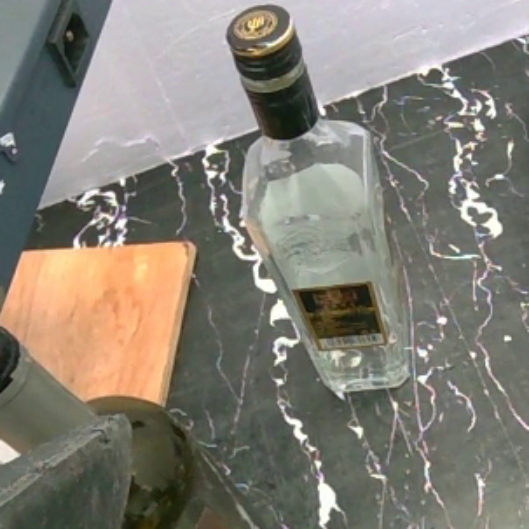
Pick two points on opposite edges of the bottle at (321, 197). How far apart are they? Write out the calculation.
Physical span ≈ 7.0 cm
Opposite edges: (243, 214), (380, 185)
Span in pixels = √((380 - 243)² + (214 - 185)²) = 140 px
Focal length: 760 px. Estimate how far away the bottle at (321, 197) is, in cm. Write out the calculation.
Depth = focal length · physical span / span in pixels = 760 · 7.0 / 140 = 38.0 cm
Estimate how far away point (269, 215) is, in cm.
37.4
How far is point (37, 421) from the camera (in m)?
0.255
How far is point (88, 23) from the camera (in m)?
0.342
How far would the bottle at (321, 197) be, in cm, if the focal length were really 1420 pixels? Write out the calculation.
Depth = focal length · physical span / span in pixels = 1420 · 7.0 / 140 = 71.0 cm
